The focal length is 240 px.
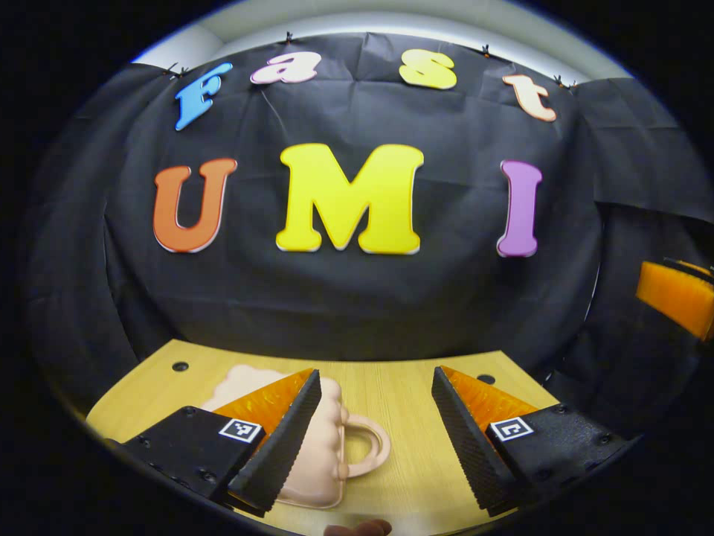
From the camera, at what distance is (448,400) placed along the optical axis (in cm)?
9.5

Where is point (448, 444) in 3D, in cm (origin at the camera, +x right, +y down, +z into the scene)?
(15.7, 37.3, 30.0)

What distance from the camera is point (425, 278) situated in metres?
0.538

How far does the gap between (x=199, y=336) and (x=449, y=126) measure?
962 millimetres

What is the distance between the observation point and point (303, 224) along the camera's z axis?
51.7 cm

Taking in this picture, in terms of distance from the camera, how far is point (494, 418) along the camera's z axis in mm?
65

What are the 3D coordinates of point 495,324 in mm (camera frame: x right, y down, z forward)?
(395, 184, 582)

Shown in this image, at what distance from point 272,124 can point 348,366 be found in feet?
2.471

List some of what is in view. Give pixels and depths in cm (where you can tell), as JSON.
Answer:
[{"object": "pale pink suitcase", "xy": [329, 446]}, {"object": "wooden table", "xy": [405, 416], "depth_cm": 39.9}]

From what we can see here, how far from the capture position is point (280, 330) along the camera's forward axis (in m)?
0.572

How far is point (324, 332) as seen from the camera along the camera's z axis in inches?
22.50

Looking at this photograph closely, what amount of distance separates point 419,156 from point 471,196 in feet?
0.548

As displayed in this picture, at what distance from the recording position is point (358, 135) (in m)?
0.482

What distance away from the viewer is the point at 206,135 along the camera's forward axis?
0.488 meters

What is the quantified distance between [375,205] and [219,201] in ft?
1.302
